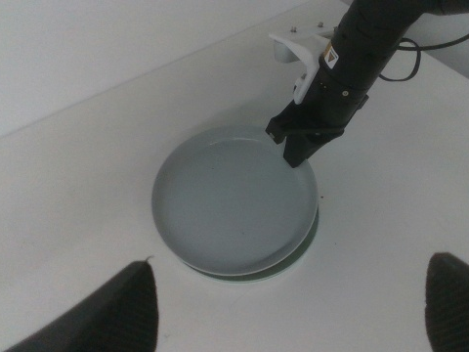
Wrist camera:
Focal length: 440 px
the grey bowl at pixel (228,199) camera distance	55 cm
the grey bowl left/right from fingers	left: 6 cm
